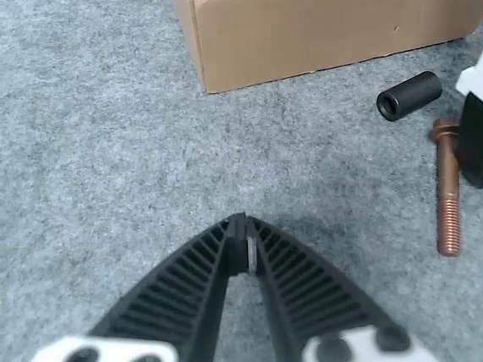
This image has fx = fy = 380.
Question: How wide is the sleeve where the fingers would close on it?
Answer: 0.017 m

Question: Tell me how far into the scene the bolt sits, measured from the camera.
Answer: 0.190 m

Question: Determine the distance from the sleeve at (408, 96) to the bolt at (447, 188).
Answer: 0.054 m

Question: Quick question, how long is the sleeve?
Answer: 0.037 m

